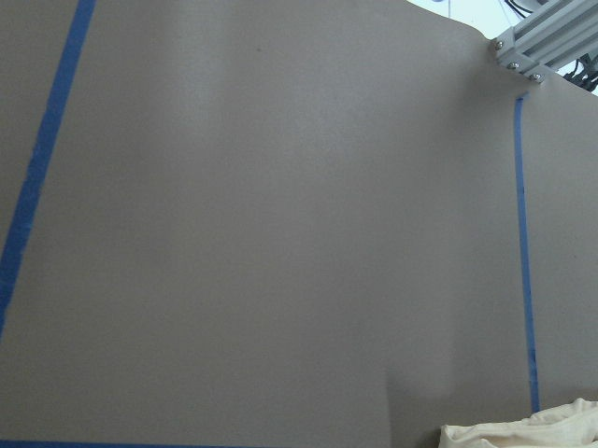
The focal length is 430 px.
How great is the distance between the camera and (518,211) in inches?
16.29

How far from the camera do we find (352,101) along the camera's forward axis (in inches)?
14.22

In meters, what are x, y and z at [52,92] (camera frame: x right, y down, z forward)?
(-0.151, -0.082, 0.266)

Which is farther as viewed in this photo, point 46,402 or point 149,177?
point 149,177

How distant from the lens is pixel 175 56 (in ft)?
0.999

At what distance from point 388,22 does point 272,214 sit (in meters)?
0.226

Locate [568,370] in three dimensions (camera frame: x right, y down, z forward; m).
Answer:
(0.243, 0.130, 0.391)

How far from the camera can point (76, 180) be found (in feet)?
0.851

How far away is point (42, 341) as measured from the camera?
0.766ft

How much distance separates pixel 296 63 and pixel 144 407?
26.7 cm

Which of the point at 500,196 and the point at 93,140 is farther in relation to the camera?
the point at 500,196

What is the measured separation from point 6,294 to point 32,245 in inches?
1.13

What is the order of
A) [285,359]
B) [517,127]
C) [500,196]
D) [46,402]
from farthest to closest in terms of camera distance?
1. [517,127]
2. [500,196]
3. [285,359]
4. [46,402]

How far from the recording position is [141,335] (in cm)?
25.4

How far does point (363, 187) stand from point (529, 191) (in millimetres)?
193

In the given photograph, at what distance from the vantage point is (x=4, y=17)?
264 millimetres

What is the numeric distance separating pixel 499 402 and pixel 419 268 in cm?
12.7

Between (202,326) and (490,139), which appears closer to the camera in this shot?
(202,326)

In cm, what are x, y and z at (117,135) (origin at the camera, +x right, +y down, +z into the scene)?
(-11.6, -5.8, 27.6)

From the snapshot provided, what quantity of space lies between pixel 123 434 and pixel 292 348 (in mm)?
111

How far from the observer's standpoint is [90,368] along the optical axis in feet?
0.786

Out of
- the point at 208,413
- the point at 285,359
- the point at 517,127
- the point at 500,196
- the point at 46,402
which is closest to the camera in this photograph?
the point at 46,402

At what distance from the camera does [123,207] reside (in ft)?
0.876
